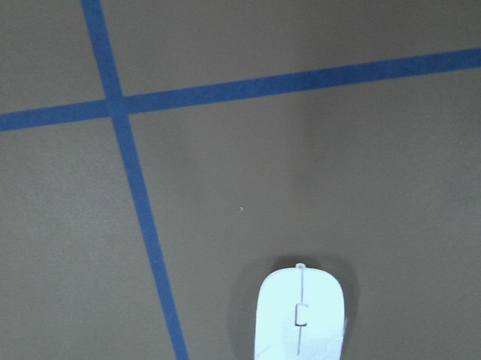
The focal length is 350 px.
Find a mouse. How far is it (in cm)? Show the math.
Pixel: (299, 313)
Endpoints: (256, 311), (344, 311)
Apparent size = 344 - 256 = 88 px
True size ≈ 5.8 cm
Depth = focal length * true size / apparent size = 350 * 5.8 / 88 = 23.1 cm
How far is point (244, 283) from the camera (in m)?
0.250
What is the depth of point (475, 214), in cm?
22.3
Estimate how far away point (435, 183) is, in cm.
21.5
